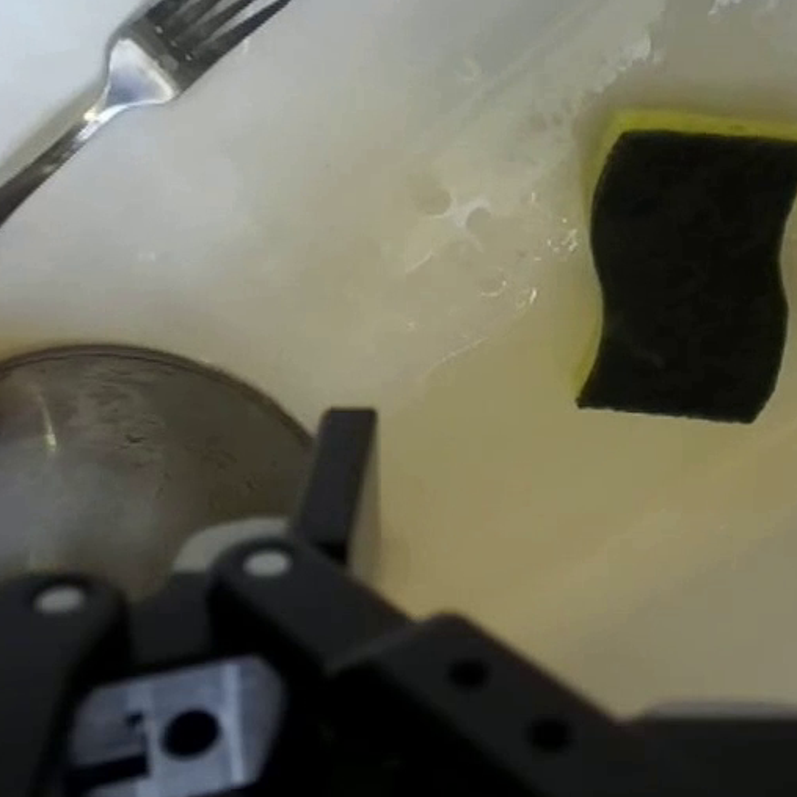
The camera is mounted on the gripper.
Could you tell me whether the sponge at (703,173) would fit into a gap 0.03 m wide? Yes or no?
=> no
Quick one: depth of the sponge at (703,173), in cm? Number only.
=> 38.4
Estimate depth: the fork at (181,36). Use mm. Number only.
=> 369
